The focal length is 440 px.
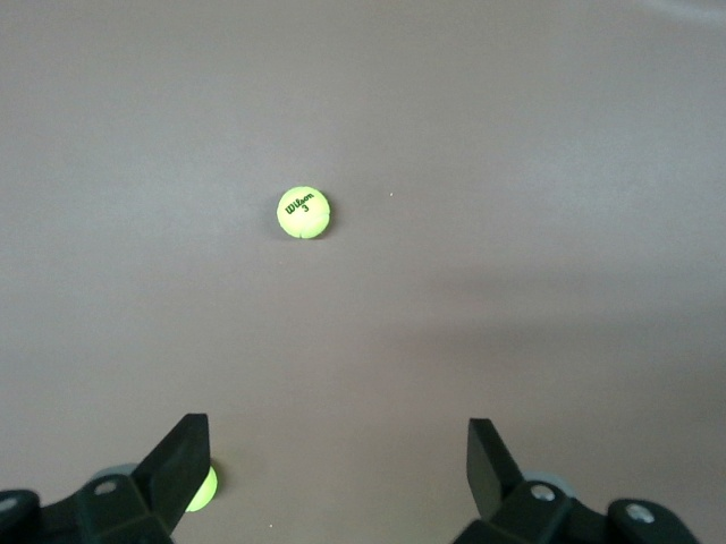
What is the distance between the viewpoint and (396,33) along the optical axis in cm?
59.4

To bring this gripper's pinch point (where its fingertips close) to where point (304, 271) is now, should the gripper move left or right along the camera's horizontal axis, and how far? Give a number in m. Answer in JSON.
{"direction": "left", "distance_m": 0.078}

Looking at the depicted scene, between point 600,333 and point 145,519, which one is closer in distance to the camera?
point 145,519

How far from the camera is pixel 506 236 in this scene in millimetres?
626

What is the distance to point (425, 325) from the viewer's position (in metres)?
0.637

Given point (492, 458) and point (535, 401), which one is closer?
point (492, 458)

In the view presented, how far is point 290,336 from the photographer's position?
2.082 feet

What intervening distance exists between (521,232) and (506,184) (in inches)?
2.85

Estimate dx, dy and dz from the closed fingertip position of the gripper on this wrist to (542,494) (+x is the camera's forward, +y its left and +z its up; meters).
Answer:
(-0.060, -0.053, 0.010)

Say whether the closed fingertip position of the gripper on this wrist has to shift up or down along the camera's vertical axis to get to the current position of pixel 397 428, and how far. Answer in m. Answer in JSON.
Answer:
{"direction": "down", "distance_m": 0.164}

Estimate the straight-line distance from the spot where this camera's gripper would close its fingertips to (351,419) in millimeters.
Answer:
507

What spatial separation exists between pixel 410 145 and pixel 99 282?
0.481m

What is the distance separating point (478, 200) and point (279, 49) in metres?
0.342

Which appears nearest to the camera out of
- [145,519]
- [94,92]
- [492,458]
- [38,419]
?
[145,519]

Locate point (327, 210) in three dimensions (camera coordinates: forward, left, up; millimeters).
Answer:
(574, 51, 87)

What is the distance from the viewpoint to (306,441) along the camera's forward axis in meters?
0.651

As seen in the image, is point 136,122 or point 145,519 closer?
point 145,519

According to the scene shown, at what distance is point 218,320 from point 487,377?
15.75 inches

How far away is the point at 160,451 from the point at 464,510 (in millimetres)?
661

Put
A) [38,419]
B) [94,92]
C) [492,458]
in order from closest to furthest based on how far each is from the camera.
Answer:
[492,458] → [94,92] → [38,419]

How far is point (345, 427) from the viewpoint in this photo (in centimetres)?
65.0

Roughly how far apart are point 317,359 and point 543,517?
0.556 metres

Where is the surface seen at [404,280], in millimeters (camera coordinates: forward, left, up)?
(629, -54, -5)

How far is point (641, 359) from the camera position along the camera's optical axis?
2.129 feet

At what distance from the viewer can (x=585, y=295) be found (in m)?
0.638

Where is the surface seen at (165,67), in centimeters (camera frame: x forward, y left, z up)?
(59.4, 27.4, 28.5)

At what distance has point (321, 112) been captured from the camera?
0.603 metres
